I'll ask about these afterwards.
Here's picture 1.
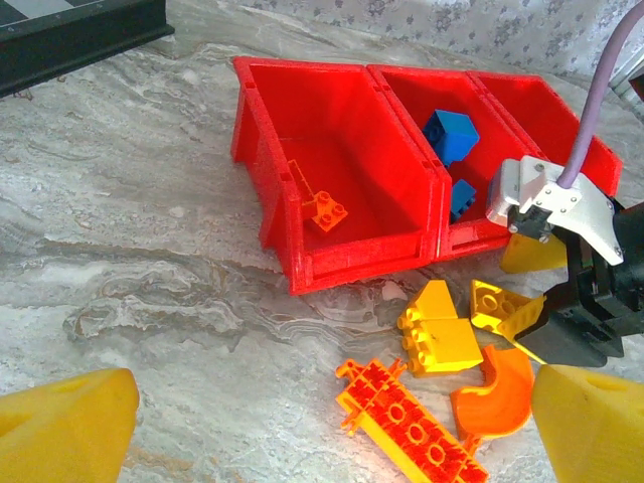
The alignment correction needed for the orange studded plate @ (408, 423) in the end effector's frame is 4.9 cm to the right and 13.9 cm down.
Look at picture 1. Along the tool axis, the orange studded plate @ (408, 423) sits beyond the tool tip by 10.7 cm.
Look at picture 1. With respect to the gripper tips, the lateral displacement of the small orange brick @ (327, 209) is 0.4 cm to the left.
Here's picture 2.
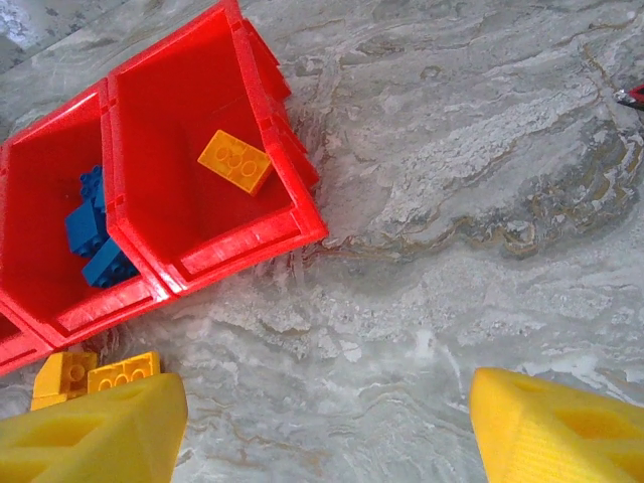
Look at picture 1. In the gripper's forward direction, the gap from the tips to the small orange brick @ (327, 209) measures 24.1 cm.
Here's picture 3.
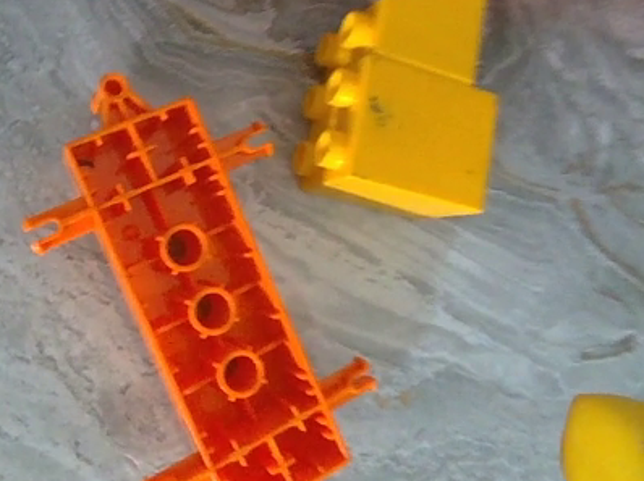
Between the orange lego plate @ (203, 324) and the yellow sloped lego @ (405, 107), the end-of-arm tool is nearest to the orange lego plate.
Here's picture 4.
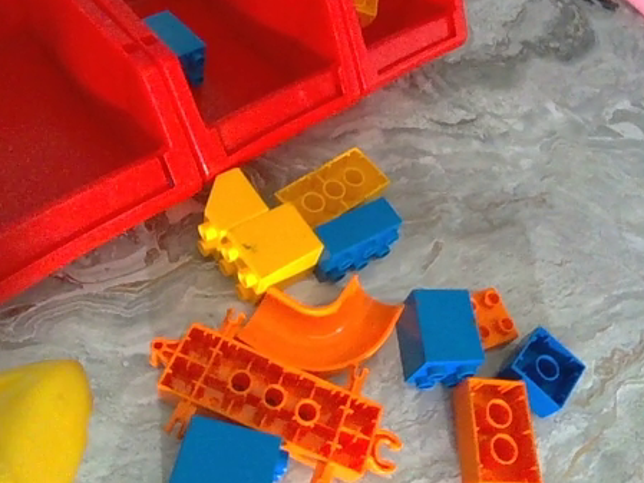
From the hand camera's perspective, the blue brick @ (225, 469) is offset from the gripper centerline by 12.3 cm down.
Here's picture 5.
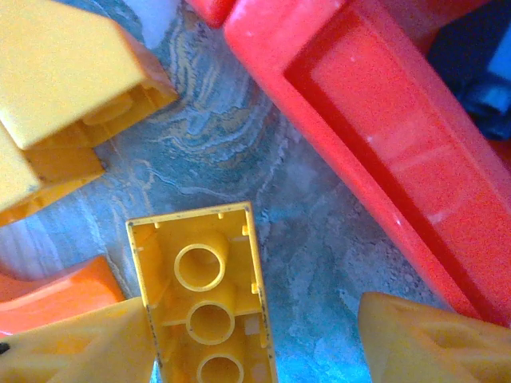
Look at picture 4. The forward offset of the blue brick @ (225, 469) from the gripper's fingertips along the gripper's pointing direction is 7.8 cm.
